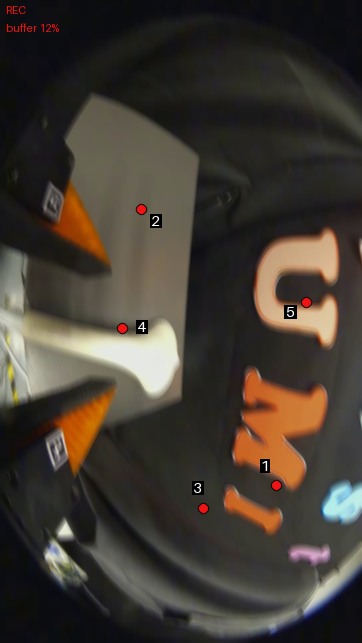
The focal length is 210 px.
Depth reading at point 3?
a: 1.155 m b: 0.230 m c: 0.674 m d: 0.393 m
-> c
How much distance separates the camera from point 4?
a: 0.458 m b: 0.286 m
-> b
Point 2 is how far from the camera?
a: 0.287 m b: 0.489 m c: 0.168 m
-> a
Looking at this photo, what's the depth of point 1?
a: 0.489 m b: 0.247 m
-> a
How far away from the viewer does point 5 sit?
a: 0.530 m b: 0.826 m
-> a
